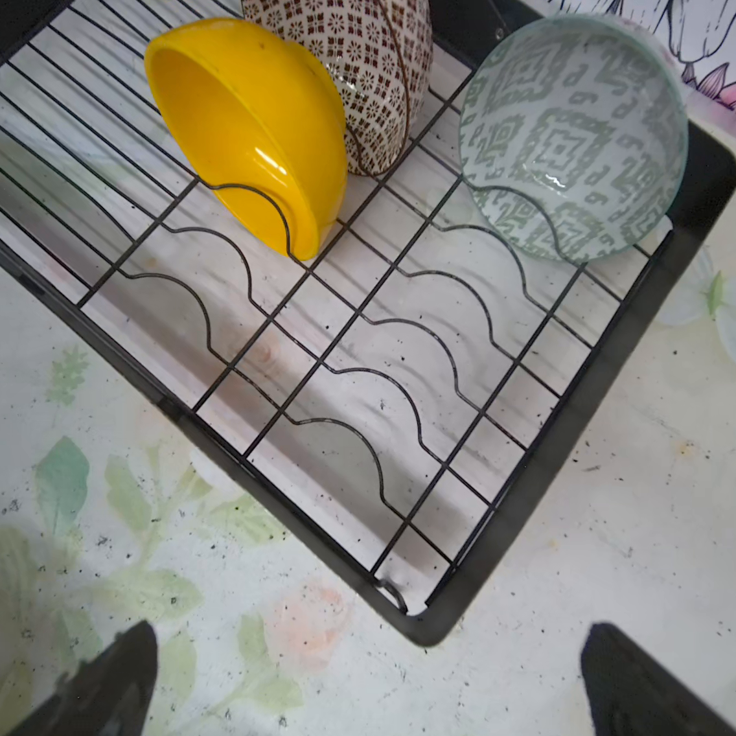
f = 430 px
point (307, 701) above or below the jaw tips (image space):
Below.
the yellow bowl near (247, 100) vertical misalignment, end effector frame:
0.110 m up.
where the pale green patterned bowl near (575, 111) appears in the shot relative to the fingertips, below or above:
Above.
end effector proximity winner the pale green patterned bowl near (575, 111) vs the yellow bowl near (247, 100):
The yellow bowl.
